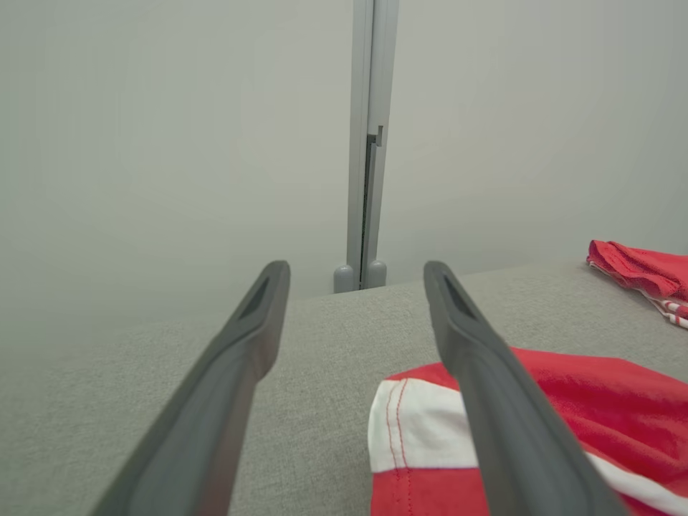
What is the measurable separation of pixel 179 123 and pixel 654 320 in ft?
2.066

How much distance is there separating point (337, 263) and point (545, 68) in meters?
0.521

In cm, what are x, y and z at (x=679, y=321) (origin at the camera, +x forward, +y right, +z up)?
(32.1, 33.5, -6.4)

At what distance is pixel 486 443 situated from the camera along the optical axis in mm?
64

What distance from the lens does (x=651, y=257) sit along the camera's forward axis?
1.349 ft

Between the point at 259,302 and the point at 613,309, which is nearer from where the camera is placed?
the point at 259,302

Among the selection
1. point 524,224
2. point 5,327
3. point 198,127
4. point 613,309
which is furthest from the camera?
point 524,224

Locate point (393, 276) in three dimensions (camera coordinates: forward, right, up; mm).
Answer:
(729, 106, -40)

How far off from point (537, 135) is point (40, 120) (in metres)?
0.803

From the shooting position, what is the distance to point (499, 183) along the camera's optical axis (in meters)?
0.687

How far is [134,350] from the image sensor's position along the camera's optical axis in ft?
1.040

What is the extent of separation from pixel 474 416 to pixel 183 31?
55.8cm

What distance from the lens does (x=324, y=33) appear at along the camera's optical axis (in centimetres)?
49.4

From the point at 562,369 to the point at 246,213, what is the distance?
1.672ft

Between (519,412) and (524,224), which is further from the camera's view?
(524,224)

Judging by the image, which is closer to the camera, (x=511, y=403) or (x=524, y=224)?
(x=511, y=403)

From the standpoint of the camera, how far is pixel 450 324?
0.081 metres

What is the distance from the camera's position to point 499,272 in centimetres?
45.7

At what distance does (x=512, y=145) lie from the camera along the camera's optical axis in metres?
0.653

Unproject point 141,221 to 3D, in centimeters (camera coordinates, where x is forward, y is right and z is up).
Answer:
(55.3, -30.9, 5.7)

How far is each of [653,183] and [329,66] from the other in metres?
0.835

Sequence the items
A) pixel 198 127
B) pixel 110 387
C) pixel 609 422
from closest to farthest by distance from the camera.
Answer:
pixel 609 422
pixel 110 387
pixel 198 127

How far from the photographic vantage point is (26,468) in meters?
0.212
